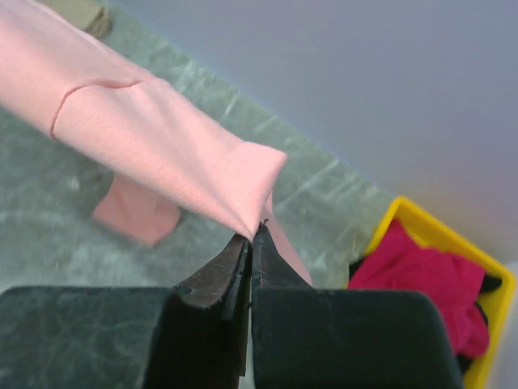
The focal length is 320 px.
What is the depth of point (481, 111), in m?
0.40
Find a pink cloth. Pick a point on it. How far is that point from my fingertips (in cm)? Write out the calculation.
Where the fingertips would meet: at (254, 232), depth ≈ 14.9 cm
Pink cloth: at (398, 265), depth ≈ 49.6 cm
Ahead = object depth - fingertip depth = 49.6 - 14.9 = 34.7 cm
Right of the fingertips ≈ 21.4 cm
Down from the fingertips ≈ 9.5 cm
Distance = sqrt(ahead^2 + right^2 + down^2) = sqrt(34.7^2 + 21.4^2 + 9.5^2) = 41.9 cm
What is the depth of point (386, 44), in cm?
40.3
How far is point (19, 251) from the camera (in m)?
0.48
